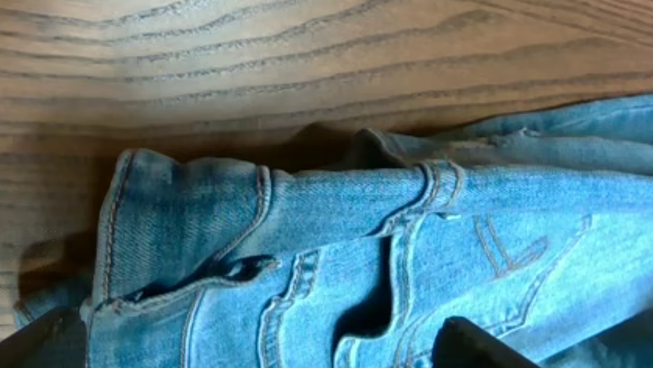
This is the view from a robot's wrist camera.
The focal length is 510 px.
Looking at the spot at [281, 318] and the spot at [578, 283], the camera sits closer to the spot at [281, 318].
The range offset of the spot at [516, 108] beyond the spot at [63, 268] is 9 cm.
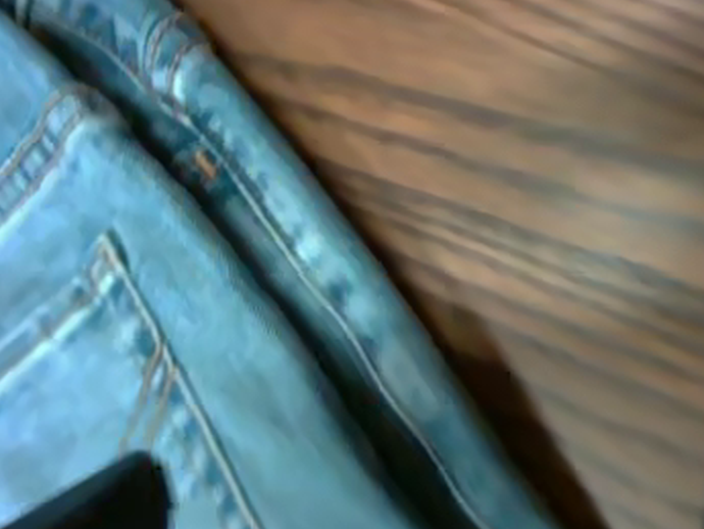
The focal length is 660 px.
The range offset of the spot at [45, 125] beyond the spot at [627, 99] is 4 cm.
